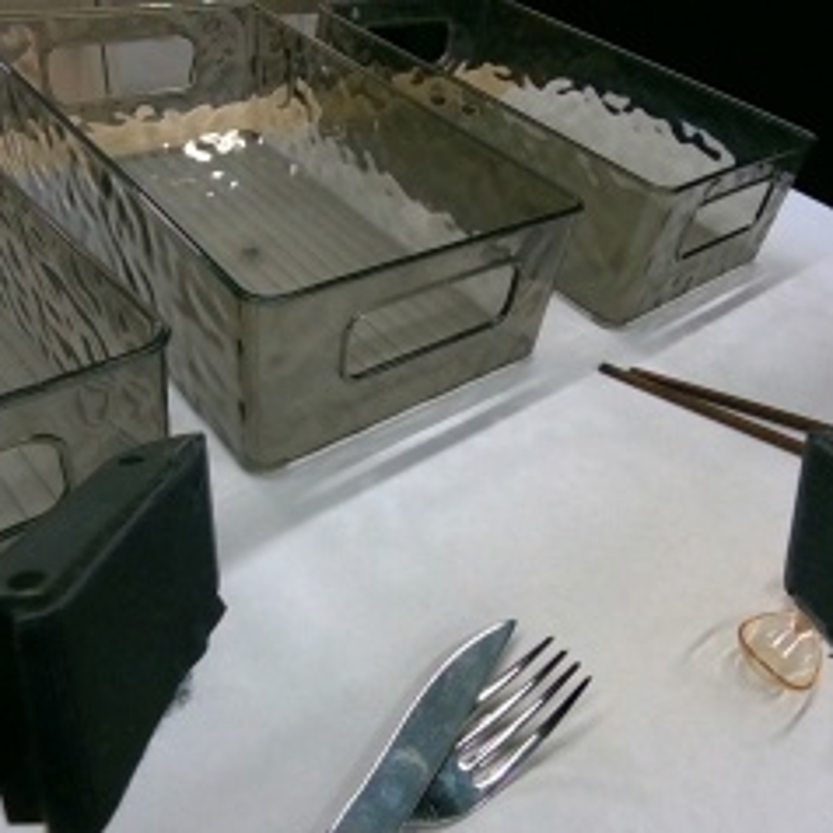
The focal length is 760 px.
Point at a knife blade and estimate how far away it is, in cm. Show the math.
Pixel: (379, 806)
Edges: (403, 718), (450, 749)
Size in pixels = √((450 − 403)² + (749 − 718)²) = 56 px
Actual size ≈ 1.5 cm
Distance from the camera = focal length × actual size ÷ size in pixels = 760 × 1.5 ÷ 56 = 20.4 cm
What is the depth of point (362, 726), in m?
0.212
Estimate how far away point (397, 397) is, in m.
0.297
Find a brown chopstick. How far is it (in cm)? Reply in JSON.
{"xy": [705, 400], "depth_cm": 35.0}
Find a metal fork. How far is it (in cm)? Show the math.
Pixel: (498, 743)
Edges: (470, 724), (524, 768)
Size in pixels = √((524 − 470)² + (768 − 724)²) = 70 px
Actual size ≈ 1.9 cm
Distance from the camera = focal length × actual size ÷ size in pixels = 760 × 1.9 ÷ 70 = 20.6 cm
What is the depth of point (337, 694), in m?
0.217
